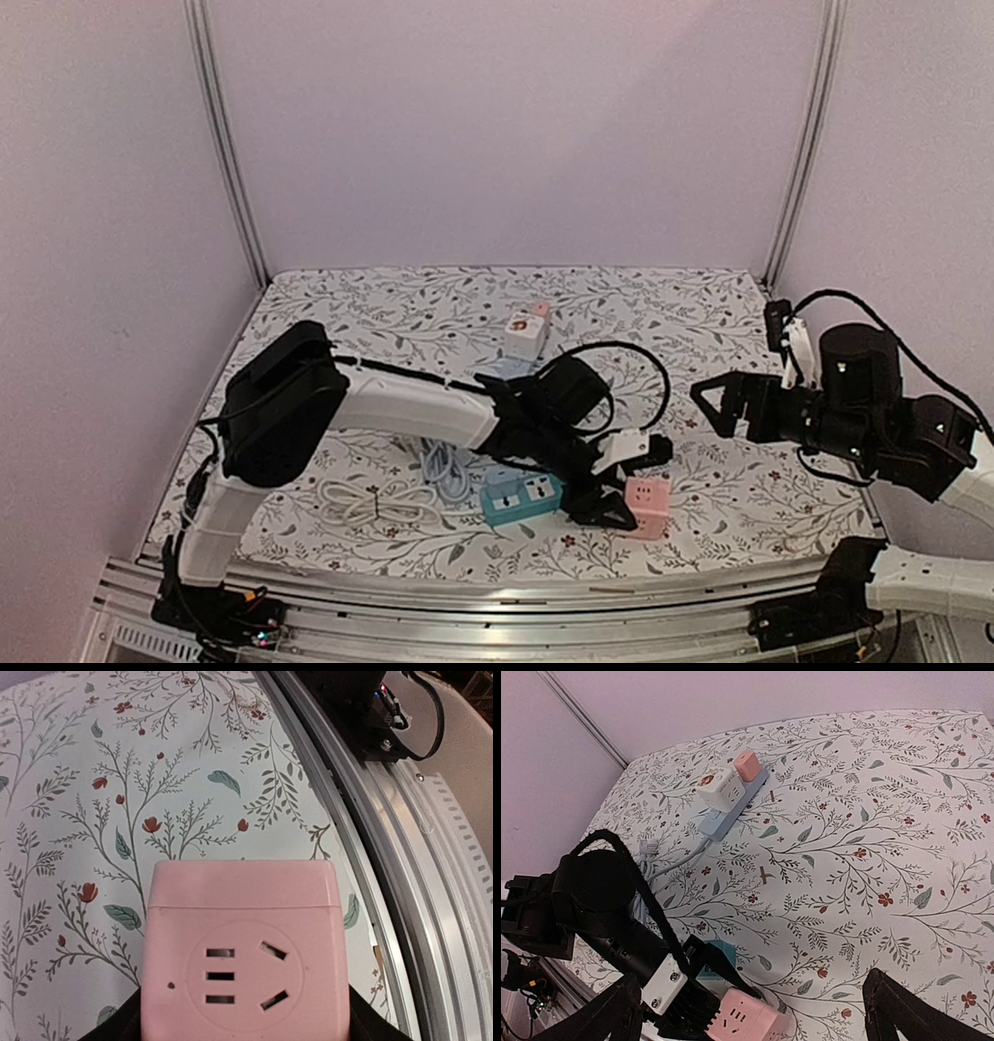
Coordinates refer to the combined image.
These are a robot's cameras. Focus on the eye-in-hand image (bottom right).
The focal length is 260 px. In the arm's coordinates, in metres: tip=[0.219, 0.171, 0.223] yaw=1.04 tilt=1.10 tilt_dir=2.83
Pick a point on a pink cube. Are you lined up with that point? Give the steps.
Pink cube: pixel (746, 1019)
Going straight down, the gripper lands at: (828, 1002)
Gap right in the picture ~ -0.071 m
Gap up in the picture ~ -0.013 m
Picture right, in the arm's axes = (cos(yaw), sin(yaw)) = (cos(1.04), sin(1.04)) = (0.506, 0.862)
Picture up, in the arm's axes = (-sin(yaw), cos(yaw)) = (-0.862, 0.506)
Move = gap right * picture right + gap up * picture up = -0.071 * (0.506, 0.862) + (-0.013) * (-0.862, 0.506) = (-0.025, -0.068) m
New position = tip + move = (0.219, 0.171) + (-0.025, -0.068) = (0.194, 0.103) m
Distance to move = sqrt((-0.025)**2 + (-0.068)**2) = 0.072 m
Lined up (within 0.02 m)? 0.072 >= 0.02, so no
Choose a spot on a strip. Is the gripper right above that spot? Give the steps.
Strip: pixel (732, 808)
Going straight down, the gripper lands at: (828, 1002)
Gap right in the picture ~ -0.106 m
Gap up in the picture ~ 0.309 m
Picture right, in the arm's axes = (cos(yaw), sin(yaw)) = (cos(1.04), sin(1.04)) = (0.506, 0.862)
Picture up, in the arm's axes = (-sin(yaw), cos(yaw)) = (-0.862, 0.506)
Move = gap right * picture right + gap up * picture up = -0.106 * (0.506, 0.862) + 0.309 * (-0.862, 0.506) = (-0.320, 0.065) m
New position = tip + move = (0.219, 0.171) + (-0.320, 0.065) = (-0.101, 0.236) m
Distance to move = sqrt((-0.320)**2 + 0.065**2) = 0.327 m
Lined up (within 0.02 m)? 0.327 >= 0.02, so no
